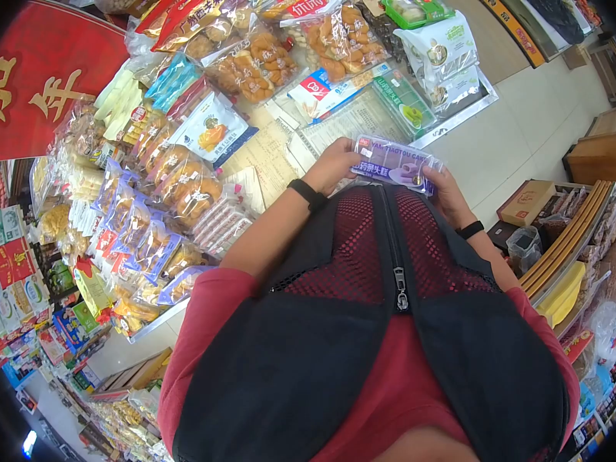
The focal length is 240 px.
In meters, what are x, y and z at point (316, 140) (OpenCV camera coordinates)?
(0.020, -0.217, 0.538)

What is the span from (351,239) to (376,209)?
0.188 ft

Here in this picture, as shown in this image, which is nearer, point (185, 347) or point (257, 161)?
point (185, 347)

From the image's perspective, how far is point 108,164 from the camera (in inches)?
18.01

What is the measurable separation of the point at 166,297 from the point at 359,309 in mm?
562

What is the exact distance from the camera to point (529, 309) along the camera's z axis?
0.676 ft

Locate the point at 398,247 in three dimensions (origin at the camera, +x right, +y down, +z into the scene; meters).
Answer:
(0.090, 0.016, 0.223)

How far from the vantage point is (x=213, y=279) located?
11.62 inches

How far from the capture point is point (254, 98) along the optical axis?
500 millimetres

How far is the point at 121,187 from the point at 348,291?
62.9 centimetres

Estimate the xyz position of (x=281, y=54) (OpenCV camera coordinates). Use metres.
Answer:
(-0.060, -0.401, 0.425)

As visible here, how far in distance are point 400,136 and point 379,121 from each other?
6.4 cm

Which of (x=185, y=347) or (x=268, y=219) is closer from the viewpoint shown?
(x=185, y=347)

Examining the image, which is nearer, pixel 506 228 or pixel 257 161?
pixel 257 161

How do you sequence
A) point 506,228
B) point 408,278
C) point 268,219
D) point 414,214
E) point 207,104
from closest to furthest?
point 408,278
point 414,214
point 268,219
point 207,104
point 506,228

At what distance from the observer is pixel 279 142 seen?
550 mm

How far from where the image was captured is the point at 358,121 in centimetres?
51.4

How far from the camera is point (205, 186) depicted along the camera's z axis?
0.546 m

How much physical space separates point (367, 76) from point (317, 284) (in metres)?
0.471

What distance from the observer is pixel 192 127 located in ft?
1.477

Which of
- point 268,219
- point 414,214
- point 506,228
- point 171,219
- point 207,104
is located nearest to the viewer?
point 414,214

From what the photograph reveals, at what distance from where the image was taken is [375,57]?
38.6 cm

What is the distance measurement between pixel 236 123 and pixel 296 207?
11.54 inches
